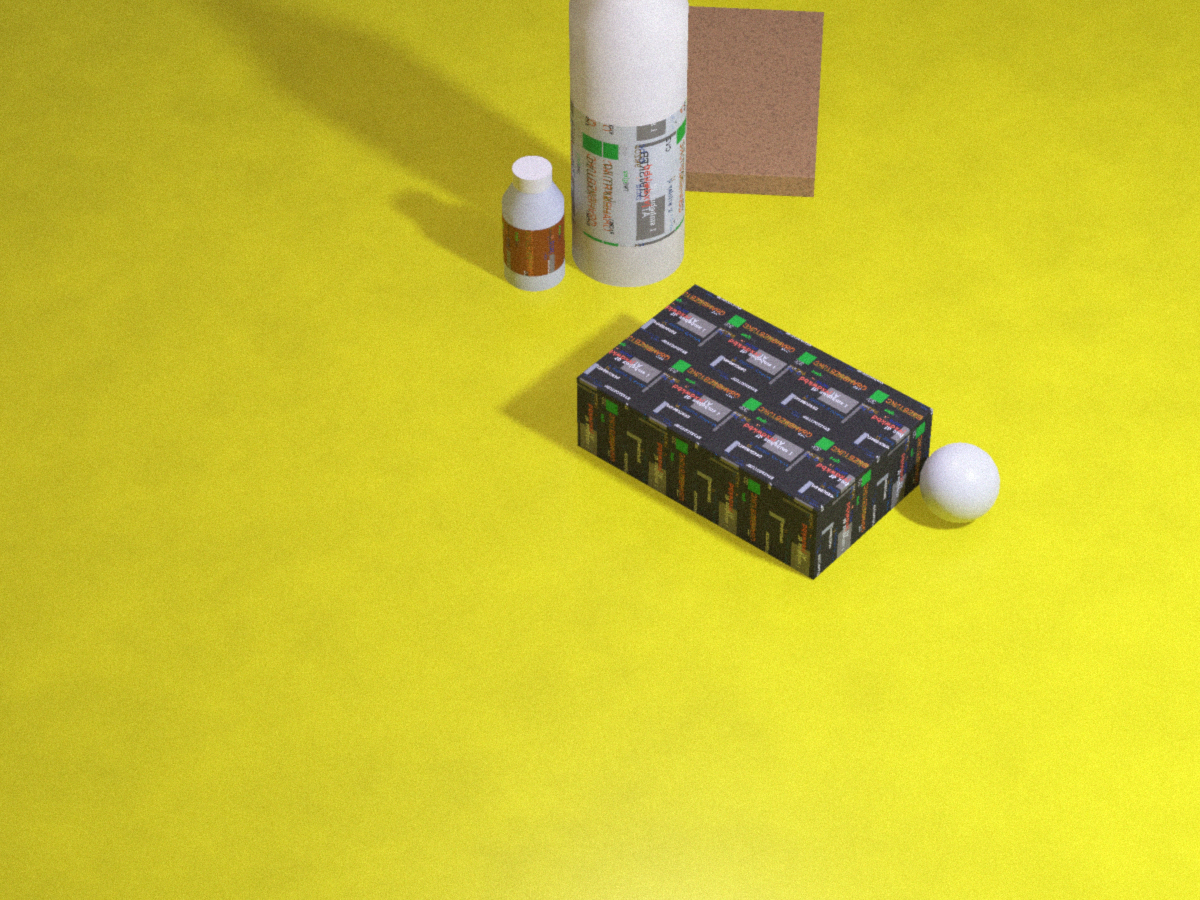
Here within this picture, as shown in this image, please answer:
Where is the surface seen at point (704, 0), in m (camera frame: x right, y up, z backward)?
(0.090, 0.389, -2.716)

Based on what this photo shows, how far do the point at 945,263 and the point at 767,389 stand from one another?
0.278 m

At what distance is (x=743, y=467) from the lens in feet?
7.165

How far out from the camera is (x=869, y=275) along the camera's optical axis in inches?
96.18

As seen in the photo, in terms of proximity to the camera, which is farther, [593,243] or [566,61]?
[566,61]

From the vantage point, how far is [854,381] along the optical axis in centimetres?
224.9

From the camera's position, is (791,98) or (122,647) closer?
(122,647)

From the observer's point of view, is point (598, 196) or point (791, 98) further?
point (791, 98)

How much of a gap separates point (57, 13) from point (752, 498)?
87.2 cm

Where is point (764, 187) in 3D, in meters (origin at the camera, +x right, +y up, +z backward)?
(0.131, 0.210, -2.511)

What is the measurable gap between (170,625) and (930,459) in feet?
1.788

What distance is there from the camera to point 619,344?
2.280 m

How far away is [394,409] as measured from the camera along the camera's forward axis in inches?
91.79

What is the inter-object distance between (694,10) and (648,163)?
0.355 m

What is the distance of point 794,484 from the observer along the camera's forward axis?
2.171m

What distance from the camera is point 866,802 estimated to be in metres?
2.049

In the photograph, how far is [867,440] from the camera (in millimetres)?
2203

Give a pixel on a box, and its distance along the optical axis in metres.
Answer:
[753, 429], 2.212 metres
